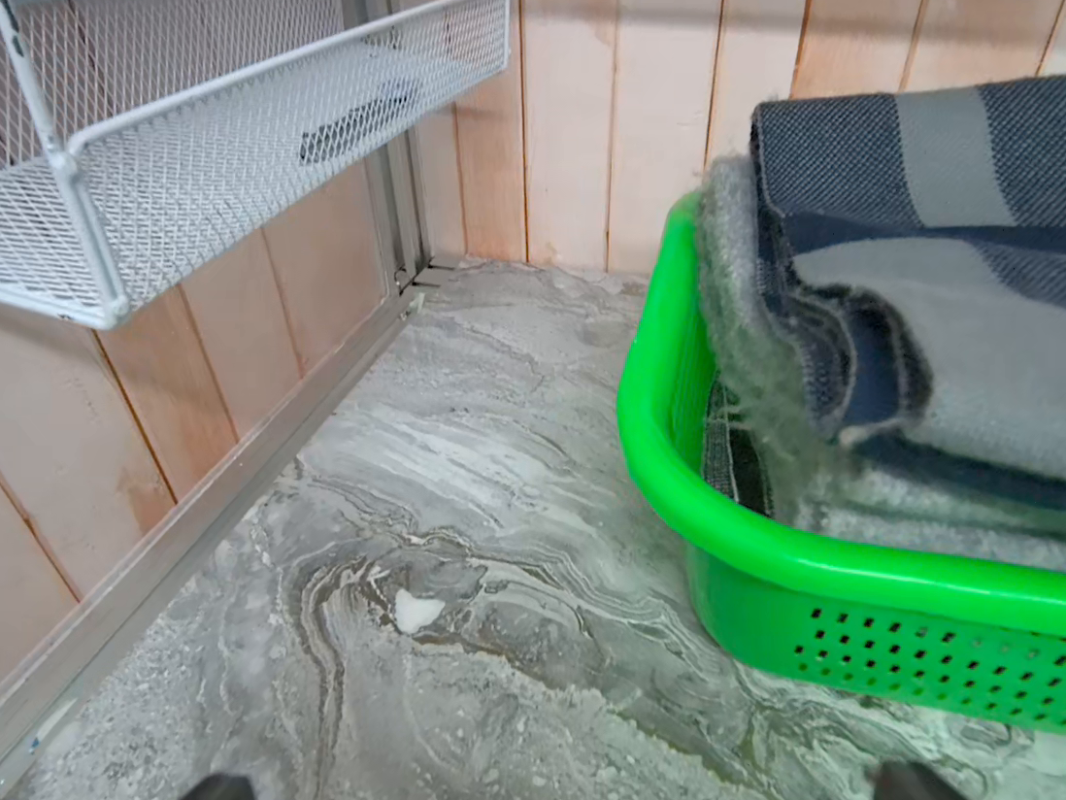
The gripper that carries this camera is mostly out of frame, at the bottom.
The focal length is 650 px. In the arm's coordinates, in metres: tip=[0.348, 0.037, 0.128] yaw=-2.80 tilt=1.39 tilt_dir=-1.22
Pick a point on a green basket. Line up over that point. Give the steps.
Green basket: at (836, 627)
Where the gripper would land: below the image
Error right in the image ≈ 0.080 m
Error up in the image ≈ 0.076 m
Image right, in the arm's axes = (cos(yaw), sin(yaw)) = (cos(-2.80), sin(-2.80)) = (-0.942, -0.335)
Image up, in the arm's axes = (-sin(yaw), cos(yaw)) = (0.335, -0.942)
Move = error right × image right + error up × image up = 0.080 × (-0.942, -0.335) + 0.076 × (0.335, -0.942) = (-0.050, -0.098) m
Goal = tip + move = (0.348, 0.037) + (-0.050, -0.098) = (0.298, -0.061) m
Length of the move = √((-0.050)² + (-0.098)²) = 0.110 m
Lined up before moving (within 0.02 m)? 0.110 ≥ 0.02, so no
